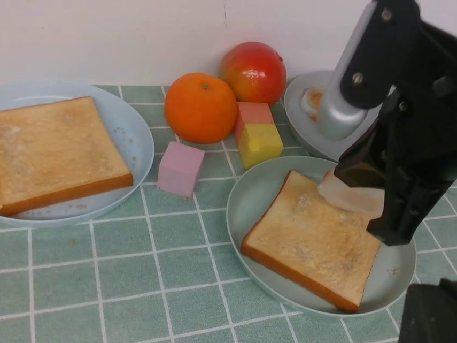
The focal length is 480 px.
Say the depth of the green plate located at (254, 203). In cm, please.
47.3 centimeters
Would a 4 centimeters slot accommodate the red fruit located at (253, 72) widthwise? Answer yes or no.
no
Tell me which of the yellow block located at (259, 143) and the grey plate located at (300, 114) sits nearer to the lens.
the yellow block
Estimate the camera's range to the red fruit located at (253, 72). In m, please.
0.521 meters
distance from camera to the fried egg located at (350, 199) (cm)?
43.0 centimeters
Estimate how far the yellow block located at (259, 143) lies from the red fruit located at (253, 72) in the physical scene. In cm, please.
8.7 centimeters
